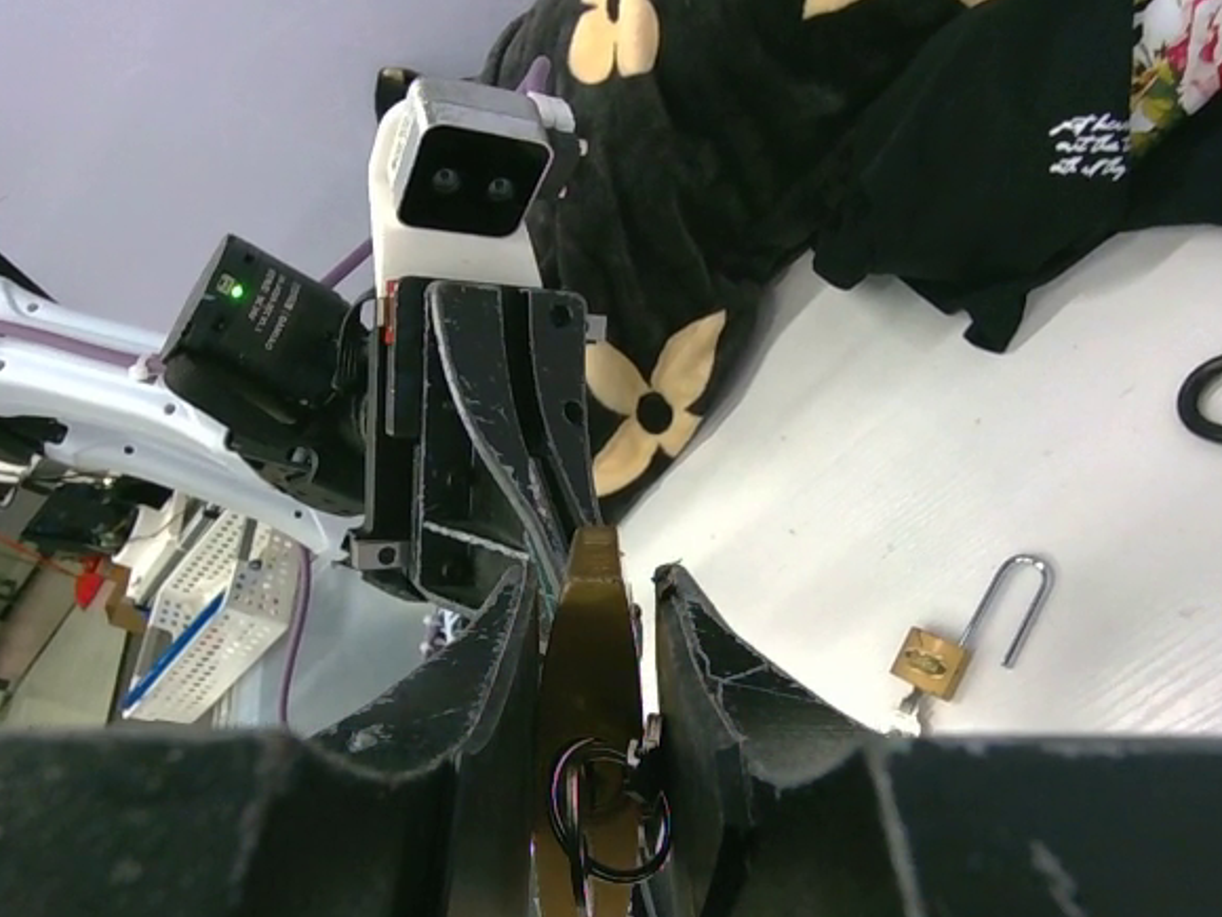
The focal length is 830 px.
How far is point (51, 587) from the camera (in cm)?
542.6
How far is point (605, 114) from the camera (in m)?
0.516
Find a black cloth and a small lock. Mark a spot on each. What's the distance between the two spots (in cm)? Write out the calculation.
Black cloth: pixel (989, 173), depth ≈ 39.4 cm
Small lock: pixel (930, 662), depth ≈ 38.8 cm
Offset in the image plane ≈ 23.6 cm
Depth offset = 39.4 - 38.8 = 0.6 cm
Straight-line distance = √(offset in the image plane² + depth offset²) = √(23.6² + 0.6²) = 23.6 cm
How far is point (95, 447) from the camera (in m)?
0.488
